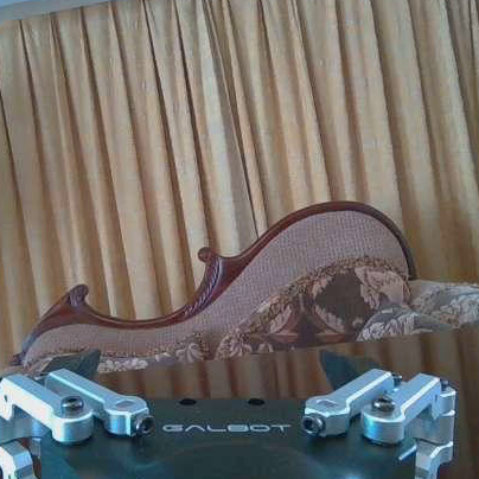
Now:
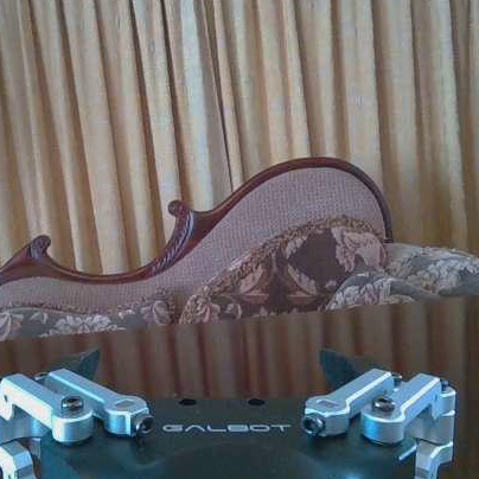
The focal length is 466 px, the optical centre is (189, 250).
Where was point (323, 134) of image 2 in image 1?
[341, 179]
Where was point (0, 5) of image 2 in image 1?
[38, 77]
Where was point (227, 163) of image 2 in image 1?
[251, 210]
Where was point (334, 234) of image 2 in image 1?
[358, 273]
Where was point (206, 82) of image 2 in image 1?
[228, 136]
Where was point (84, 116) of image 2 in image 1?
[116, 172]
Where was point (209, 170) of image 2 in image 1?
[234, 217]
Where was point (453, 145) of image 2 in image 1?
[470, 183]
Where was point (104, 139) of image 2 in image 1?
[135, 192]
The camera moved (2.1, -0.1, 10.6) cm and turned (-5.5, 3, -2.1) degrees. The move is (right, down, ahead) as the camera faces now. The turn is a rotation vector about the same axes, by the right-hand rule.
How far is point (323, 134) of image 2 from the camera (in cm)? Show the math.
Same point in image 1: (341, 179)
Lens distortion: small
Without the rotation = (341, 179) rotated by (5.5, -3, 2.1) degrees = (320, 139)
Disparity in y = 139 - 134 = 5 px, too small to triangulate
Depth by eye ≈ 228.9 cm
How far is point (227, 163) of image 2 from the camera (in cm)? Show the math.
Same point in image 1: (251, 210)
Lens distortion: small
Without the rotation = (251, 210) rotated by (5.5, -3, 2.1) degrees = (229, 167)
Disparity in y = 167 - 163 = 4 px, too small to triangulate
Depth by eye ≈ 231.6 cm
